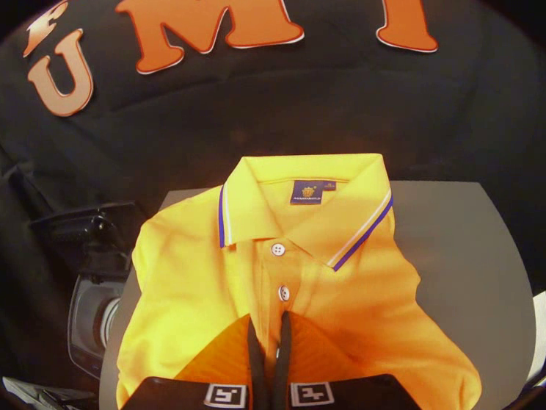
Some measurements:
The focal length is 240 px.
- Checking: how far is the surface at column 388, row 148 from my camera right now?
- roughly 0.623 m
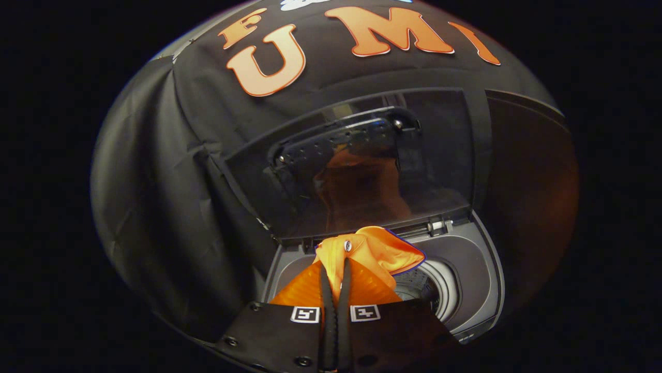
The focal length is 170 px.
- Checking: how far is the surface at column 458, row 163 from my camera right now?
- roughly 0.186 m
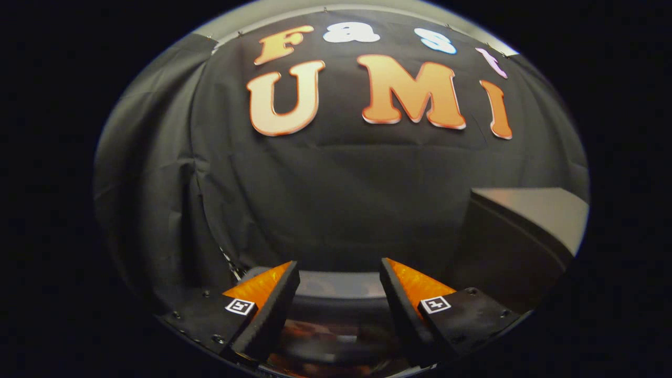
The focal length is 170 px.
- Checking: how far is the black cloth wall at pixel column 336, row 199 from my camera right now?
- roughly 0.600 m
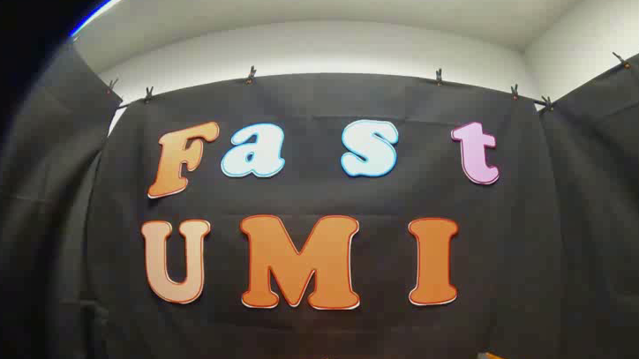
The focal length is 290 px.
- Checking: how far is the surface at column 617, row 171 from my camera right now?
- roughly 0.703 m
